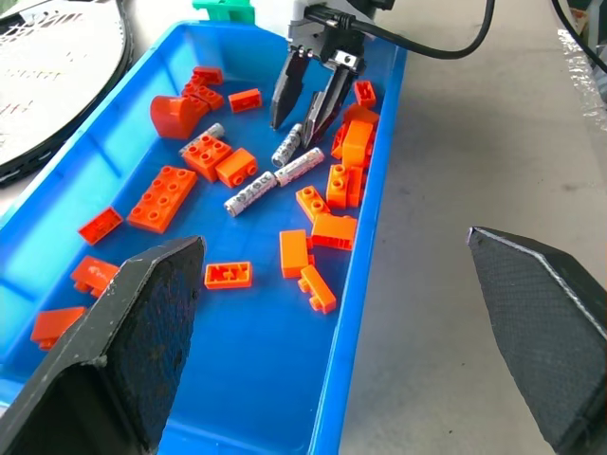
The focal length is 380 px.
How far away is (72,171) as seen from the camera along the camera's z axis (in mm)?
266

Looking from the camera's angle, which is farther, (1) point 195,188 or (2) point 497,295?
(1) point 195,188

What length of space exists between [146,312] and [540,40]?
0.504m

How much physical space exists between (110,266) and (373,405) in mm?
190

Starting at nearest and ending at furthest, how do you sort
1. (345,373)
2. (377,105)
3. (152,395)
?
(152,395)
(345,373)
(377,105)

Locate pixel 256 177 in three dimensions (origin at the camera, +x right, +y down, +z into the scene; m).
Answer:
(-0.038, -0.045, 0.309)

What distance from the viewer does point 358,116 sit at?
31.6 centimetres

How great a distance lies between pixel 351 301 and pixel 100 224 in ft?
0.663

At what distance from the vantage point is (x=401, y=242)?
27.2 centimetres

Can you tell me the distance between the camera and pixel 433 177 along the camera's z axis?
12.03 inches

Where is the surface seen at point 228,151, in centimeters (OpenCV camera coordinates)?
(-6.1, -6.6, 30.5)

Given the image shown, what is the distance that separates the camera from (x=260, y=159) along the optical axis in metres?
0.320

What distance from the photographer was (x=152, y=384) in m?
0.068

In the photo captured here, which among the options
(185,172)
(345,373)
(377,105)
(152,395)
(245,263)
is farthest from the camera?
(377,105)

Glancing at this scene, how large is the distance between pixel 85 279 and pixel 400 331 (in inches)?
8.28

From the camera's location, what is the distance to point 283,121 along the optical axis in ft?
1.092

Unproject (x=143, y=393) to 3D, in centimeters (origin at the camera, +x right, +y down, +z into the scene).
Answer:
(-2.8, 2.8, 6.5)

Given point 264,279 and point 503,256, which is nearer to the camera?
point 503,256

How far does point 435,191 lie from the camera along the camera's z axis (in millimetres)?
298

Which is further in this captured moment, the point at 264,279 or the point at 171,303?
the point at 264,279

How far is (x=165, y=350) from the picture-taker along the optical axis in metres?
0.073

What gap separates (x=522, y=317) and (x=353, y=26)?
0.247 m

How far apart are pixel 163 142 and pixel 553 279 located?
0.334 metres
